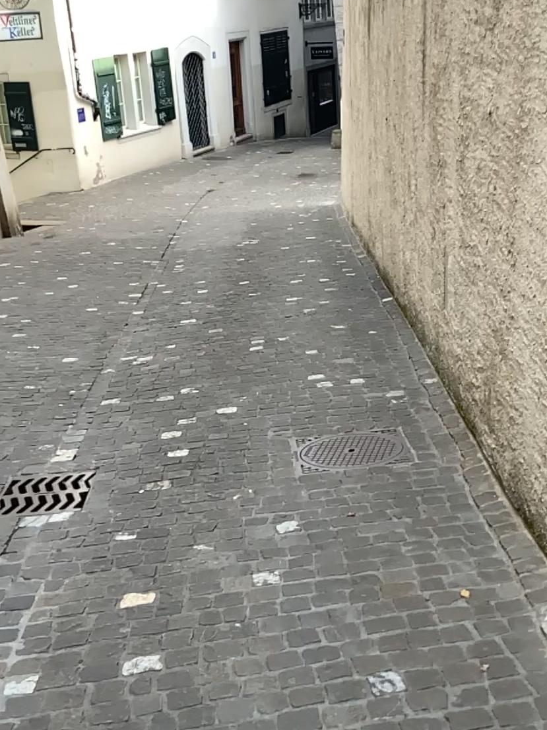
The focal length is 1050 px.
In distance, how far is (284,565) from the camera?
11.6 feet

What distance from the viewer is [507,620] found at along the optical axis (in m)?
2.98

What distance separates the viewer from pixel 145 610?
3328mm

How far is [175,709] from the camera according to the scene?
273 cm

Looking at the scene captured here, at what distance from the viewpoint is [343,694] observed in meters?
2.70

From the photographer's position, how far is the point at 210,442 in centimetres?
496

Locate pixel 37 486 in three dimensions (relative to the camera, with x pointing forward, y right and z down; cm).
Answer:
(458, -100, 51)

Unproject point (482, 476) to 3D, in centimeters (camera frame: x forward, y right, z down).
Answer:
(420, 84, 45)

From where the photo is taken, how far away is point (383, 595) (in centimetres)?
324

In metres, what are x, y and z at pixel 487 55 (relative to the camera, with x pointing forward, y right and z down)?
(3.79, 0.79, -1.14)

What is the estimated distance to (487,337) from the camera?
159 inches

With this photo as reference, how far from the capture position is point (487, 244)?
3945mm
